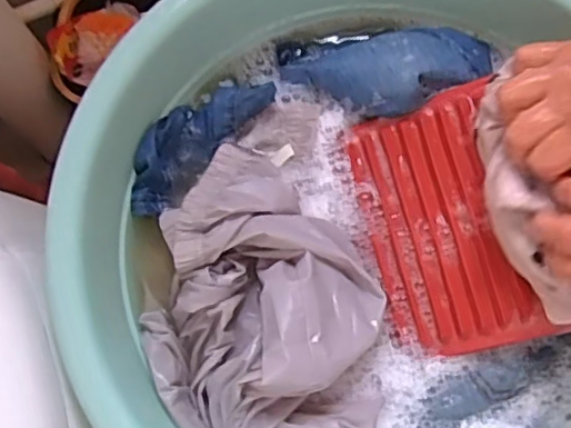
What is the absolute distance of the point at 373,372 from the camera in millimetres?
501

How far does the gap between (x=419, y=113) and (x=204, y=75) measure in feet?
0.601

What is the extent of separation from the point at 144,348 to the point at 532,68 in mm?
345

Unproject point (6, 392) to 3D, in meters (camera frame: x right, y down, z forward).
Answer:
(-0.184, 0.118, 0.444)

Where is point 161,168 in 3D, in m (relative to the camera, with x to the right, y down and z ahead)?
(-0.101, -0.037, 0.546)

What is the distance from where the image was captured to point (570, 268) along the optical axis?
1.352ft

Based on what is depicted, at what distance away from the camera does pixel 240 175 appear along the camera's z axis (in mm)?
527

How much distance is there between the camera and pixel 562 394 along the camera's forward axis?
49.5 cm

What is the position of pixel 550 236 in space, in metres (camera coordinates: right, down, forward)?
(0.168, 0.014, 0.421)

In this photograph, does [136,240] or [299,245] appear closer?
[299,245]

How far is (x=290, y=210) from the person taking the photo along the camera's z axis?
0.514 metres

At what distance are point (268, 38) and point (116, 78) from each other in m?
0.143

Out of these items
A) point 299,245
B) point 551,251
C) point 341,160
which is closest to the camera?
point 551,251

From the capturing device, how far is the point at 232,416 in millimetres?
468

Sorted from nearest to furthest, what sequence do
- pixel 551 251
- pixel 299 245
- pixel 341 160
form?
pixel 551 251 < pixel 299 245 < pixel 341 160

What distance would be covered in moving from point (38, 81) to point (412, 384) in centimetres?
65.5

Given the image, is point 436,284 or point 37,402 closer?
point 37,402

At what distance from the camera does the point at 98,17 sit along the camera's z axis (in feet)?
2.972

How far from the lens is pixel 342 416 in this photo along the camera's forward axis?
1.551ft

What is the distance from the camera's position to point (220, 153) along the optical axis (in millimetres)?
540

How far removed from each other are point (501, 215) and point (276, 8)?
0.252m

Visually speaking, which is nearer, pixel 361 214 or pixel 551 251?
pixel 551 251

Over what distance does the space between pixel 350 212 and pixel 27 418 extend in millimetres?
276
